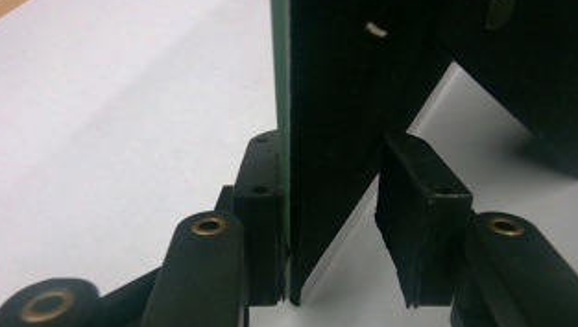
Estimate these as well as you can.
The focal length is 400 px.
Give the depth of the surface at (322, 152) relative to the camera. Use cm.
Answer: 8.9 cm
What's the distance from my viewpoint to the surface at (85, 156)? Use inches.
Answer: 8.3 in
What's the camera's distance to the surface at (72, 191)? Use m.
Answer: 0.198 m
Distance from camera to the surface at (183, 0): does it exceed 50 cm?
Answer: no
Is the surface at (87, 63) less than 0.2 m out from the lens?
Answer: no
